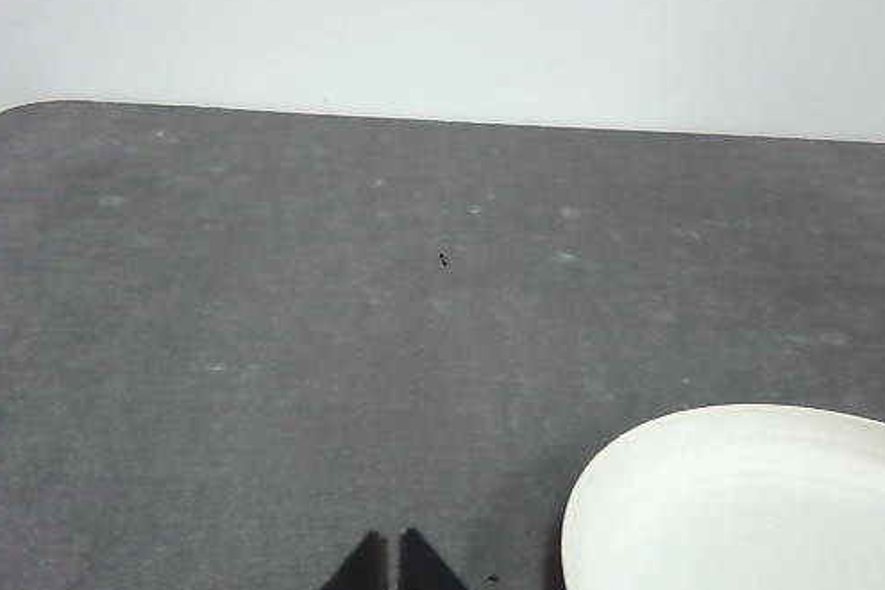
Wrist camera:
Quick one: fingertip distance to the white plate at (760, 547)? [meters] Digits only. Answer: 0.224
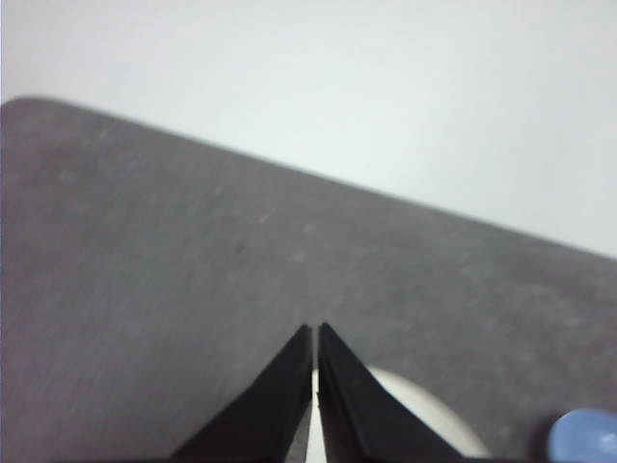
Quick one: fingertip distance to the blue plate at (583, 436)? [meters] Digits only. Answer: 0.439
